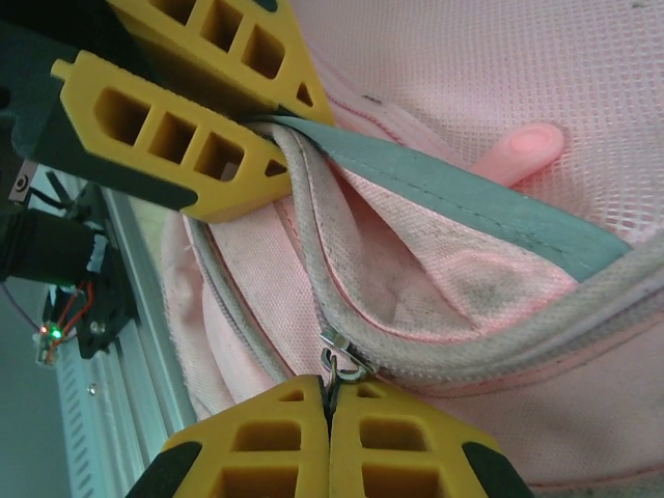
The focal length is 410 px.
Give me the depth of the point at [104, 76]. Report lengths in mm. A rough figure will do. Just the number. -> 80
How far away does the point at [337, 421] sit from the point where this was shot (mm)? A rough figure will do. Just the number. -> 69
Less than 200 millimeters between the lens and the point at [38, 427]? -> No
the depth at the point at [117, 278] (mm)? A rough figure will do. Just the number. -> 350
